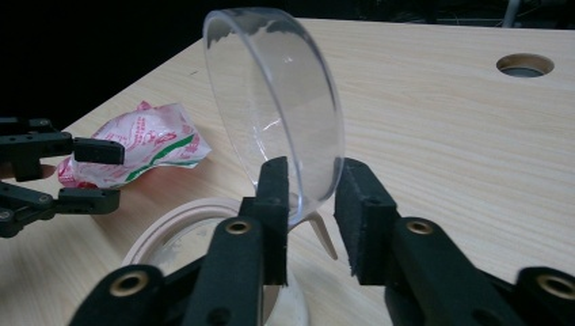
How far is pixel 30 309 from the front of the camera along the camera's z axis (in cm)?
25.2

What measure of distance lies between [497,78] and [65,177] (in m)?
0.496

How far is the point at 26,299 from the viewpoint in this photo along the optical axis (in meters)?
0.260

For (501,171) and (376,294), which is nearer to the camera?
(376,294)

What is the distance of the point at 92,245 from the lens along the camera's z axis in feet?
0.935

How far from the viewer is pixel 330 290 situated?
20.3 cm

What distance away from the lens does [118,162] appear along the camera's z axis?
0.884 ft

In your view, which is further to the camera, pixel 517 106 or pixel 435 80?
pixel 435 80

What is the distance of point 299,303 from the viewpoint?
20.1cm

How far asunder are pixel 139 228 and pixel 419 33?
0.431 metres

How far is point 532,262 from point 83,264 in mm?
357

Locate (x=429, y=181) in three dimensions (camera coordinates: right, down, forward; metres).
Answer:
(0.118, 0.015, 0.243)

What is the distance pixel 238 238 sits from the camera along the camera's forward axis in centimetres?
6.6

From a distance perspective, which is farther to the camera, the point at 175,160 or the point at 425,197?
the point at 175,160

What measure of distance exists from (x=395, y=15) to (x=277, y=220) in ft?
6.541

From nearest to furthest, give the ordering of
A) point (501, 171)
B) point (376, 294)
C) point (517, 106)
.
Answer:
point (376, 294)
point (501, 171)
point (517, 106)

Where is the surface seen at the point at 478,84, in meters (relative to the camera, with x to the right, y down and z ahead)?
(0.203, -0.083, 0.309)

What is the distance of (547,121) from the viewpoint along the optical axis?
0.256 meters

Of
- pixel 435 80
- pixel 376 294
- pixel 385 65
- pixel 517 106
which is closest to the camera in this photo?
pixel 376 294

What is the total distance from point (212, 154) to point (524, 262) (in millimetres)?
289

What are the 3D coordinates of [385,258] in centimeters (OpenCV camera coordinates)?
(2.7, 2.6, 7.9)

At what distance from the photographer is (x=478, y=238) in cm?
20.3

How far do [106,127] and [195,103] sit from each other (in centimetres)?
12.3
